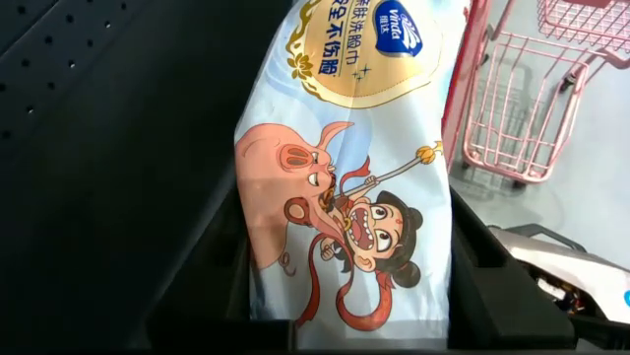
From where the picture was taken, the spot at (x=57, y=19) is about 25.5cm away.
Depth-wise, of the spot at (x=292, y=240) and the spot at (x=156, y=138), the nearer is the spot at (x=292, y=240).
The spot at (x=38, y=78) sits 25.4cm from the camera.
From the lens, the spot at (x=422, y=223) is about 9.3cm away.
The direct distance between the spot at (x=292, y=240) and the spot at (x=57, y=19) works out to 28.9cm.
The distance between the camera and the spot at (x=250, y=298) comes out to 9.9cm.
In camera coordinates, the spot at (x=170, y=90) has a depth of 28.5cm.
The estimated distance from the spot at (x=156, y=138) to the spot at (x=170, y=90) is 4.9cm.
